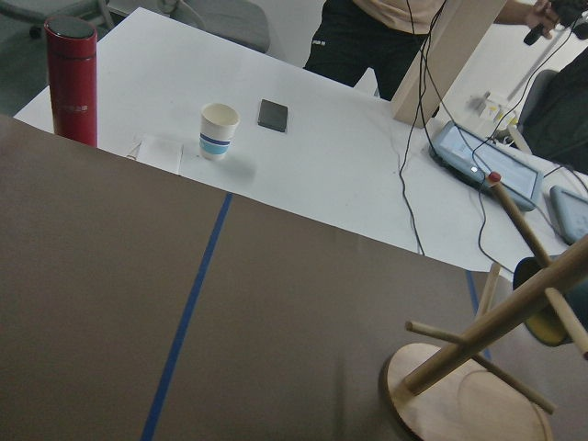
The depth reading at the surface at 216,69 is 105.4 cm.
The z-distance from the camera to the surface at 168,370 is 43.9 cm.
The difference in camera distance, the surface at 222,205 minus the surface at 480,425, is 11.5 cm.
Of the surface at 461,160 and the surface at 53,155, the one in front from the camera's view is the surface at 53,155.
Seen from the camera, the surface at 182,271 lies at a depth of 52.1 cm.
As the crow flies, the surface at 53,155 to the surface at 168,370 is 34.1 cm.
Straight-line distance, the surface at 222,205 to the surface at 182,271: 13.2 cm.
